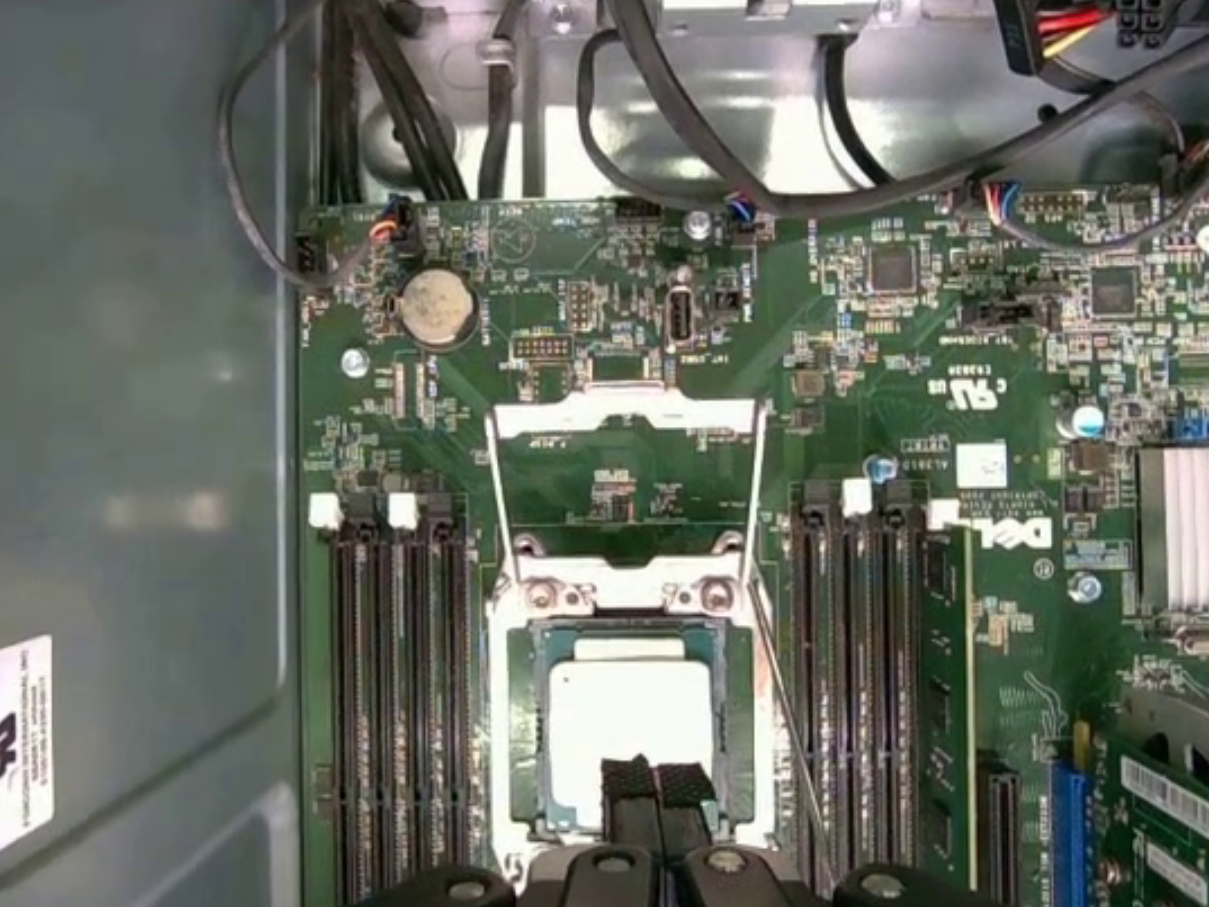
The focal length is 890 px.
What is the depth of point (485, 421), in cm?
24.3
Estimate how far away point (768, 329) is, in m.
0.240
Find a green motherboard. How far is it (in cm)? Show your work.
Position in the image: (944, 401)
Endpoints: (302, 569), (1187, 569)
Apparent span = 1187 - 302 = 885 px
Physical span ~ 23.2 cm
Distance = focal length * physical span / apparent span = 890 * 23.2 / 885 = 23.3 cm
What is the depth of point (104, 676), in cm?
16.0
